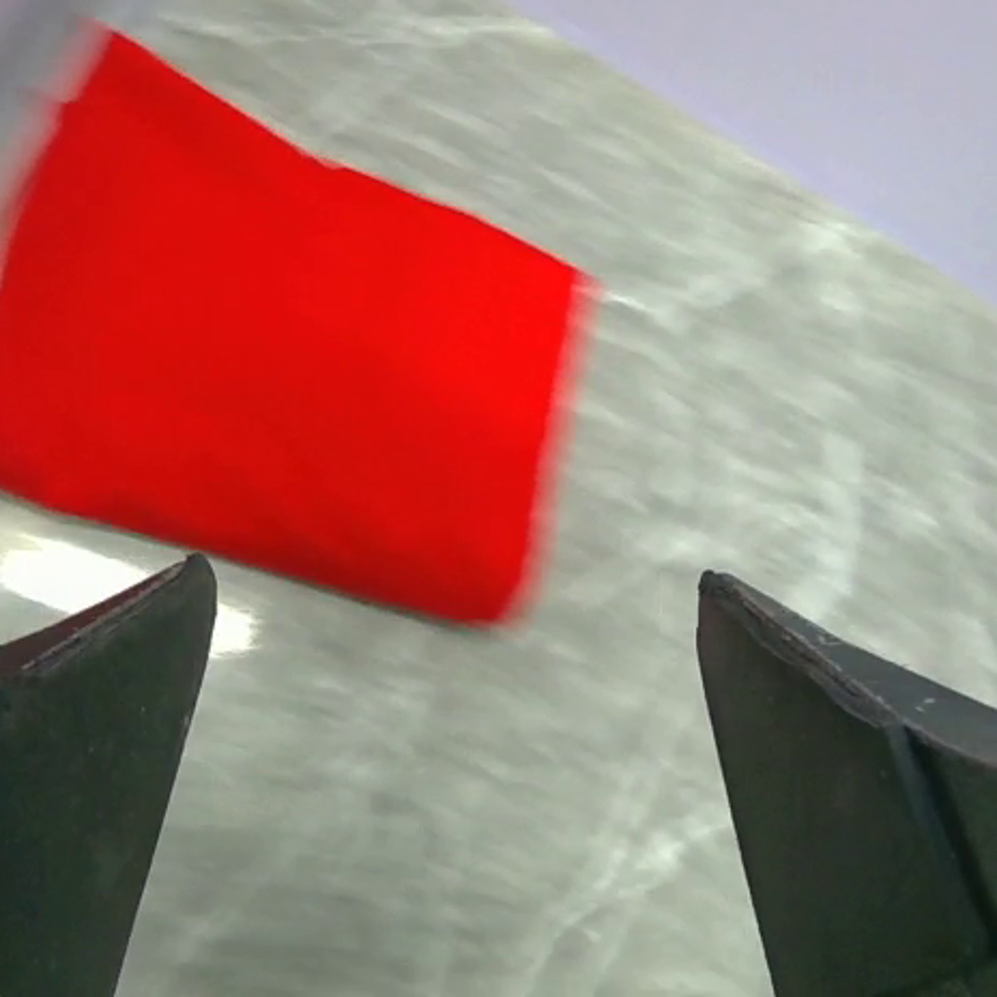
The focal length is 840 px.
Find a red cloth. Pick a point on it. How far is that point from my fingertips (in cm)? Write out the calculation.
Where the fingertips would meet: pixel (453, 586), depth ≈ 14.9 cm
Red cloth: pixel (271, 362), depth ≈ 37.9 cm
Ahead = object depth - fingertip depth = 37.9 - 14.9 = 23.0 cm
Right of the fingertips ≈ -9.1 cm
Down from the fingertips ≈ -7.4 cm
Straight-line distance = √(ahead² + right² + down²) = √(23.0² + (-9.1)² + (-7.4)²) = 25.8 cm
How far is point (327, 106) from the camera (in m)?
0.45
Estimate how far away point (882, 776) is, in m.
0.08
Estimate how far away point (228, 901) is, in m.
0.34
